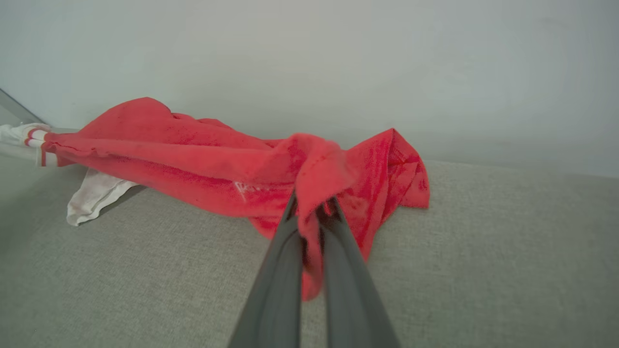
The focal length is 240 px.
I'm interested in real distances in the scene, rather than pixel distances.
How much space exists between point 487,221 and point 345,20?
0.262 metres

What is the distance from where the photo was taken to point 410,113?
36.3cm

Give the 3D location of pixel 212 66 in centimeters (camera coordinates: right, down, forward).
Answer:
(-15.1, -16.2, 36.7)

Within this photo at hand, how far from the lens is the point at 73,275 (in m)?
0.201

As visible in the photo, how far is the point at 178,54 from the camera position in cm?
36.2

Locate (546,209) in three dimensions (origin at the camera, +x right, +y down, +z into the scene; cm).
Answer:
(21.3, 3.5, 20.1)

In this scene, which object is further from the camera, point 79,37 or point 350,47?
point 79,37

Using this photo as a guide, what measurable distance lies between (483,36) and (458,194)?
0.192m

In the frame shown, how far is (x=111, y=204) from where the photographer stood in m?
0.254

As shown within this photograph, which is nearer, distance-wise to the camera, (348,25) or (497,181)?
(497,181)

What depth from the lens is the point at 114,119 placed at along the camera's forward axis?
0.264 m

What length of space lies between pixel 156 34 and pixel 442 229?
1.463 ft

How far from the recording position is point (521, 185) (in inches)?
8.67

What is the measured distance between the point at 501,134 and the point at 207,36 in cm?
46.3

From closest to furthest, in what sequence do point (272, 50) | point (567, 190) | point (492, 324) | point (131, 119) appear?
point (492, 324) → point (567, 190) → point (131, 119) → point (272, 50)

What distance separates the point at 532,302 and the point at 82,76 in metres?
0.717

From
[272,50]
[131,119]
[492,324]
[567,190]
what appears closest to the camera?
[492,324]

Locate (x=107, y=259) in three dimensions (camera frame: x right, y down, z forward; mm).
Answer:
(-184, 82, 208)

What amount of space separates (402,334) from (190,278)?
163 mm

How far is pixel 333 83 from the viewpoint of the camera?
349mm

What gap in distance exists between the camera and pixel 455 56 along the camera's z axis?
286 mm

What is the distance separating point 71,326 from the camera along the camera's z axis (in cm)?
17.2

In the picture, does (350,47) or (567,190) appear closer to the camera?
(567,190)
